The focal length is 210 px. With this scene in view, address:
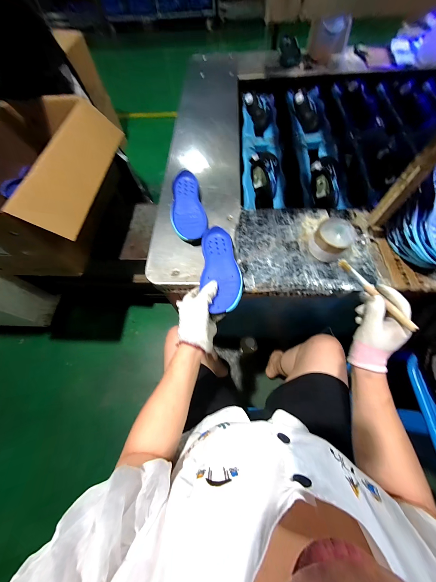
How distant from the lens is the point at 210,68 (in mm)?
803

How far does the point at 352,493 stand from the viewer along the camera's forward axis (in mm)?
214

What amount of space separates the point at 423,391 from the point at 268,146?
79.3cm

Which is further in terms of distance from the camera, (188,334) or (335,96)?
(335,96)

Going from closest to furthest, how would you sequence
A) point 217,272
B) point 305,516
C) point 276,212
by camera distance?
point 305,516
point 217,272
point 276,212

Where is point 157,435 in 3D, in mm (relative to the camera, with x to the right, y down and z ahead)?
(-92, 220, 315)

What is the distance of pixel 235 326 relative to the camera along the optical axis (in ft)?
3.14

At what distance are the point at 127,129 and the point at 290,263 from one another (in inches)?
69.57

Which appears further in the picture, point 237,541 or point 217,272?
point 217,272

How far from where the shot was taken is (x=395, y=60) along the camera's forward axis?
0.70 meters

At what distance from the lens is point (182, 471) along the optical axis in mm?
223

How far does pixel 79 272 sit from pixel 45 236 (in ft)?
0.69

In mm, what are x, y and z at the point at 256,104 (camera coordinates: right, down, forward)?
(138, -668, 745)

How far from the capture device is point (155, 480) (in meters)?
0.20

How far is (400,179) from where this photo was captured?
1.196 feet

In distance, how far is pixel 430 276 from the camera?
43.1 cm

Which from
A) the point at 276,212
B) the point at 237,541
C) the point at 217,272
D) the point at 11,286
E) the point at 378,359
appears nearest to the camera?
the point at 237,541

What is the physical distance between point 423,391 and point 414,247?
312 mm

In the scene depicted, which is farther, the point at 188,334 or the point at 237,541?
the point at 188,334

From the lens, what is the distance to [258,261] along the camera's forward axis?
478 mm

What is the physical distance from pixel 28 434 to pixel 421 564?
1410 millimetres

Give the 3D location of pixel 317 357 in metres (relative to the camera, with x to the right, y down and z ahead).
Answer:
(0.256, 0.171, 0.531)

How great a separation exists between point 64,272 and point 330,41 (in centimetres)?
122.6
